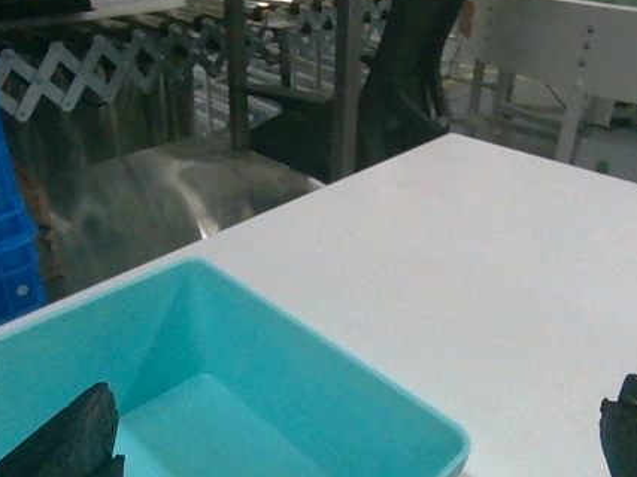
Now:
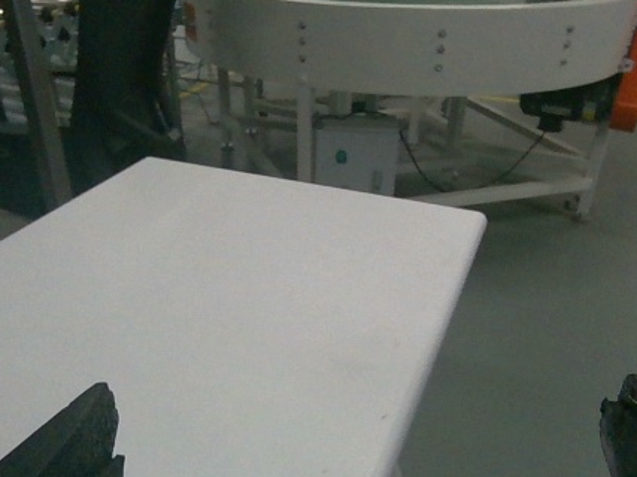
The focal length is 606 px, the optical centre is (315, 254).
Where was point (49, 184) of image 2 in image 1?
[339, 148]
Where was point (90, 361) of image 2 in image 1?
[429, 287]
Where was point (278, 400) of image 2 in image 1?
[605, 352]
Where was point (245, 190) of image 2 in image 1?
[548, 174]
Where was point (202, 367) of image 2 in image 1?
[528, 312]
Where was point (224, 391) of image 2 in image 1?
[552, 335]
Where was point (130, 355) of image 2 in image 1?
[462, 289]
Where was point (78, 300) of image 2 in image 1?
[410, 238]
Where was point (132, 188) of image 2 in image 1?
[441, 157]
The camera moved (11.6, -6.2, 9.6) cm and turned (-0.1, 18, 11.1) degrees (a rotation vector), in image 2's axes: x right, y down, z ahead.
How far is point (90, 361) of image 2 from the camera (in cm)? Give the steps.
In image 1: (429, 287)
Lens distortion: small
Corrected for the turn = (429, 287) rotated by (0.1, -18, -11.1) degrees = (242, 282)
Parallax in x = 242 − 90 = 152 px
Pixels from centre = 242 − 315 = -73 px
Depth = (focal length × move right − pixels from centre × move ahead) / parallax = (606 × 11.6 − (-73) × 9.6) / 152 = (7029.6 − (-700.8)) / 152 = 7730.4 / 152 = 50.9 cm
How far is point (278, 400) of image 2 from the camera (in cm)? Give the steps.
In image 1: (605, 352)
Lens distortion: small
Corrected for the turn = (605, 352) rotated by (0.1, -18, -11.1) degrees = (408, 307)
Parallax in x = 408 − 278 = 130 px
Pixels from centre = 408 − 315 = 93 px
Depth = (focal length × move right − pixels from centre × move ahead) / parallax = (606 × 11.6 − 93 × 9.6) / 130 = (7029.6 − 892.8) / 130 = 6136.8 / 130 = 47.2 cm
